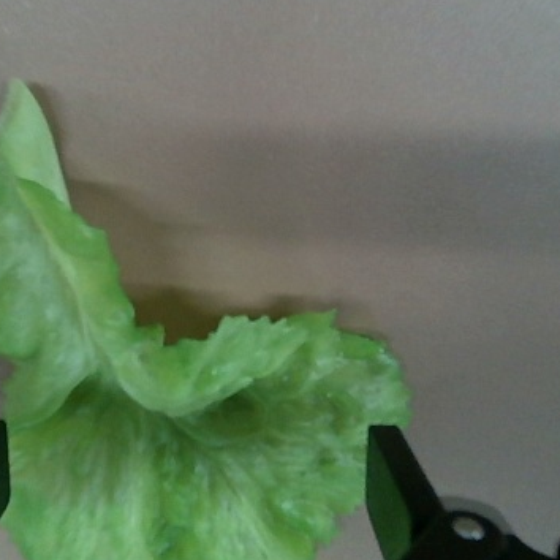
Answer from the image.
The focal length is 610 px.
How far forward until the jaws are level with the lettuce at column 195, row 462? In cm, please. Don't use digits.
Two centimetres

